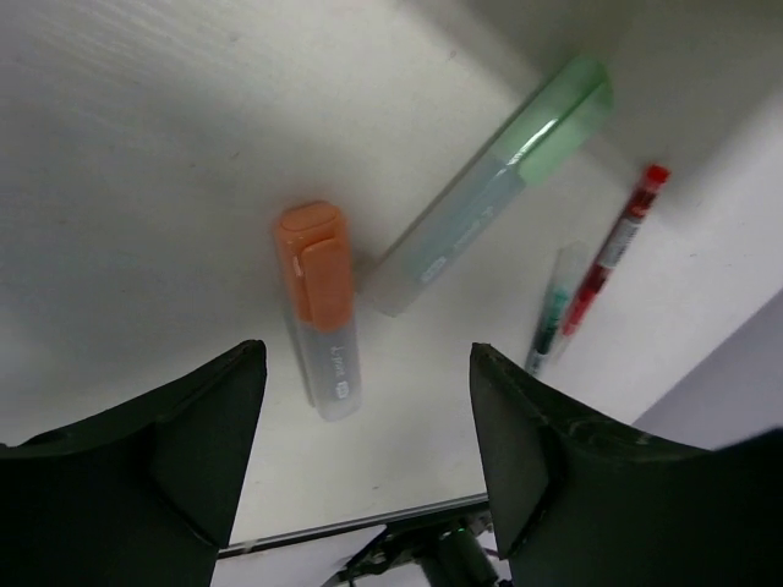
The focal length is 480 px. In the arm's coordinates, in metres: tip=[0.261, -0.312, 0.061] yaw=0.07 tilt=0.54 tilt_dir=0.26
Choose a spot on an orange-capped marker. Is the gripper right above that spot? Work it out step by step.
Orange-capped marker: at (311, 232)
Spot straight below the gripper: (327, 299)
Error right in the picture ≈ -0.001 m
Error up in the picture ≈ 0.027 m
Picture right, in the arm's axes = (cos(yaw), sin(yaw)) = (cos(0.07), sin(0.07)) = (0.998, 0.070)
Picture up, in the arm's axes = (-sin(yaw), cos(yaw)) = (-0.070, 0.998)
Move = error right × picture right + error up × picture up = -0.001 × (0.998, 0.070) + 0.027 × (-0.070, 0.998) = (-0.003, 0.027) m
Goal = tip + move = (0.261, -0.312) + (-0.003, 0.027) = (0.258, -0.285) m
Length of the move = √((-0.003)² + 0.027²) = 0.027 m
Lined up (within 0.02 m)? 0.027 ≥ 0.02, so no
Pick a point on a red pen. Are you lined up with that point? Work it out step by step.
Red pen: at (627, 226)
Spot straight below the gripper: (327, 299)
Error right in the picture ≈ 0.170 m
Error up in the picture ≈ -0.033 m (measured in the arm's xy plane; from this camera angle, the point appears above the landing spot)
Picture right, in the arm's axes = (cos(yaw), sin(yaw)) = (cos(0.07), sin(0.07)) = (0.998, 0.070)
Picture up, in the arm's axes = (-sin(yaw), cos(yaw)) = (-0.070, 0.998)
Move = error right × picture right + error up × picture up = 0.170 × (0.998, 0.070) + (-0.033) × (-0.070, 0.998) = (0.172, -0.021) m
Goal = tip + move = (0.261, -0.312) + (0.172, -0.021) = (0.433, -0.333) m
Length of the move = √(0.172² + (-0.021)²) = 0.173 m
Lined up (within 0.02 m)? 0.173 ≥ 0.02, so no
